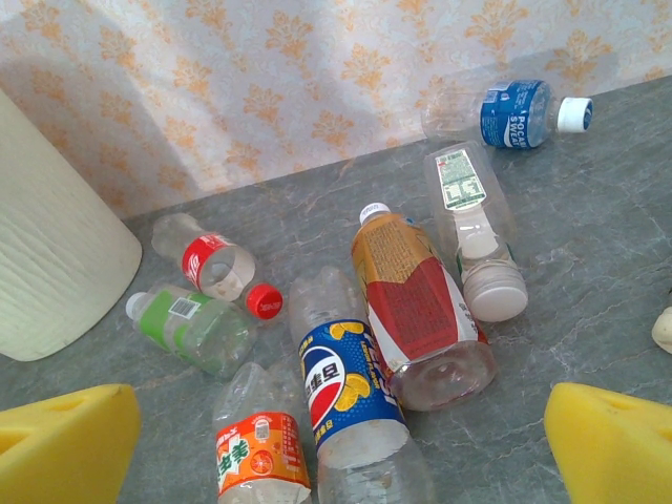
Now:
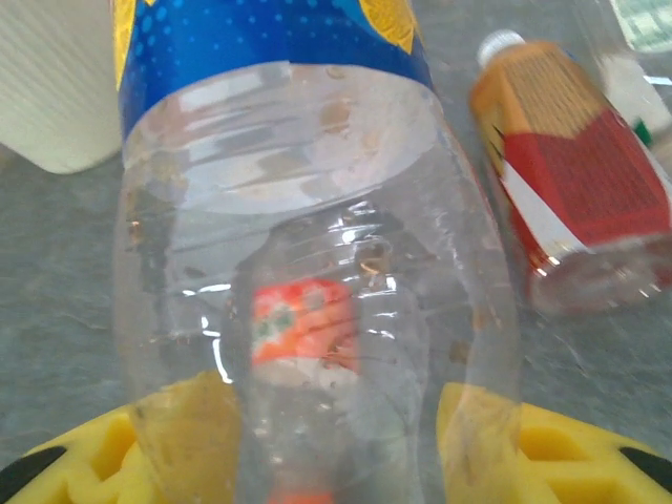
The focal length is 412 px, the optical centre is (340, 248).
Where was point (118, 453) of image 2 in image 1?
on the gripper
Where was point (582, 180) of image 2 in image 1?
[409, 312]
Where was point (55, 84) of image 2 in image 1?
[32, 286]
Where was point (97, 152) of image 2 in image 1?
[66, 335]
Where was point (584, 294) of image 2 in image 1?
[437, 392]
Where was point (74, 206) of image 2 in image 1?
[43, 387]
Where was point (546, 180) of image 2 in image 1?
[388, 315]
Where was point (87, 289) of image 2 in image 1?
hidden
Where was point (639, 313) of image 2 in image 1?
[486, 399]
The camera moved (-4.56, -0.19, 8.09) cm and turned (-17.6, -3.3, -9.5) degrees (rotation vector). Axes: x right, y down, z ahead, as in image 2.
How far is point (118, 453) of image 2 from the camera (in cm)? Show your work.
Match in image 1: it moves with the camera, so can't triangulate
Depth by eye ≈ 6.8 cm
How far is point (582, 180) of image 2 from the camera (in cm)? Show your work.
Match in image 1: (409, 312)
Lens distortion: small
With the camera's turn undone = (409, 312) rotated by (17.6, 3.3, 9.5) degrees = (432, 198)
Parallax in x = 432 - 582 = -150 px
Pixels from centre = 432 - 340 = 92 px
Depth = (focal length × move right - pixels from centre × move ahead) / parallax = (412 × (-4.56) - 92 × 8.09) / (-150) = (-1878.72 - 744.28) / (-150) = -2623 / (-150) = 17.5 cm
